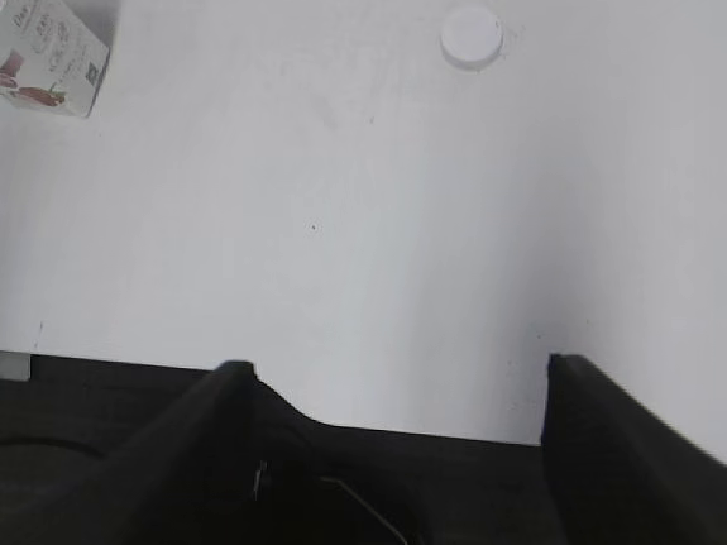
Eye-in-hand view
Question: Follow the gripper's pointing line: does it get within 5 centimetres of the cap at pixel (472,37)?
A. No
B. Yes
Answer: A

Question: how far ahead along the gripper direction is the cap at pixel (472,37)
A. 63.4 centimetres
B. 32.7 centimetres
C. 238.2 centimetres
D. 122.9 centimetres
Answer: B

